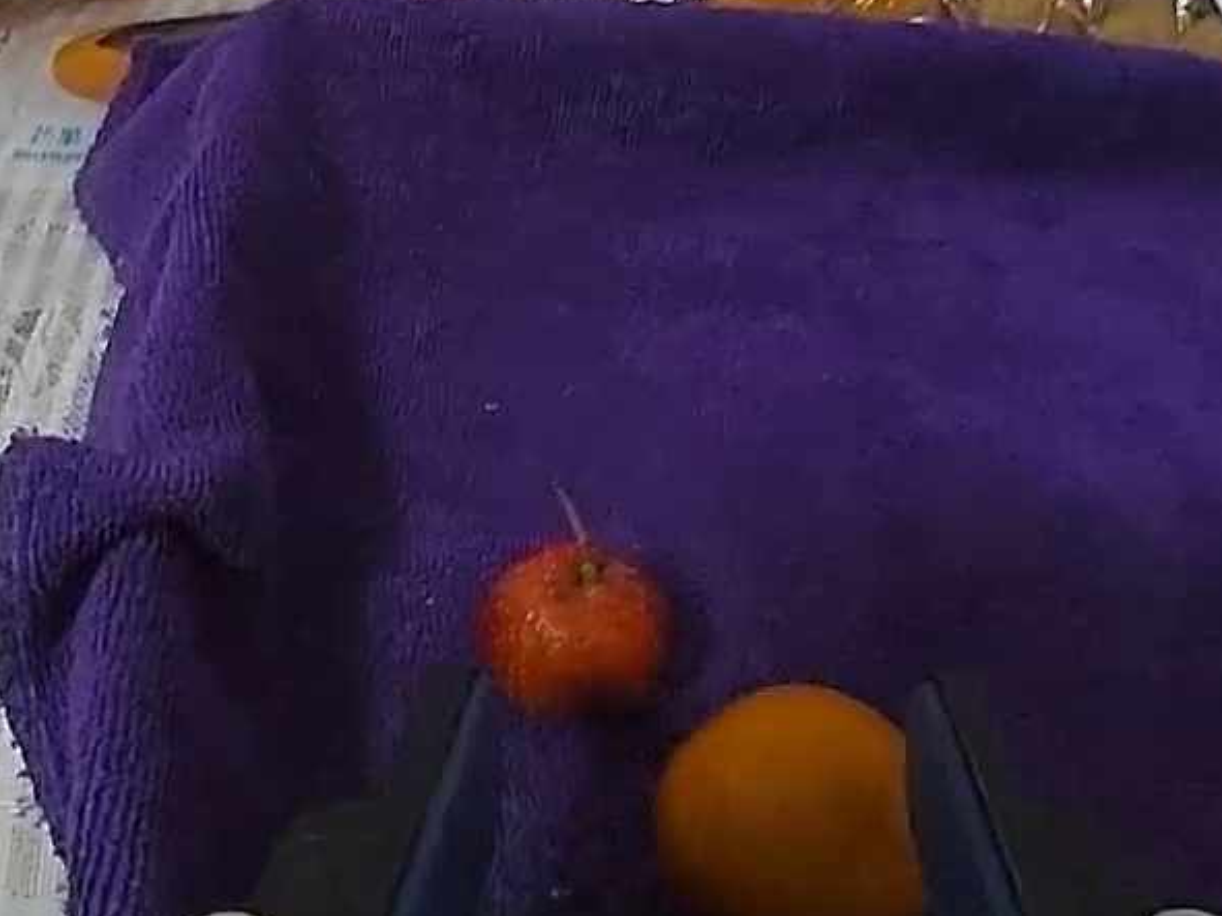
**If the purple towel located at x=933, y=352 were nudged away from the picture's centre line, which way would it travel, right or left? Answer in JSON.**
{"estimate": "right"}

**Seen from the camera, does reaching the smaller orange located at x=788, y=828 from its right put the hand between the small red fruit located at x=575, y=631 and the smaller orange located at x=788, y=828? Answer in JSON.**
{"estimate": "no"}

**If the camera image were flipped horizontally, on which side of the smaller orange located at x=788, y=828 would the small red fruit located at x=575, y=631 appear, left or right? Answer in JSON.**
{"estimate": "right"}

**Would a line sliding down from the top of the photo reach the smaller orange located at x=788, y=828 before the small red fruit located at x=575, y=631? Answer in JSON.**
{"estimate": "no"}

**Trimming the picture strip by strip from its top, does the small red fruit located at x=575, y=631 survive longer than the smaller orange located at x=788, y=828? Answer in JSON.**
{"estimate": "no"}

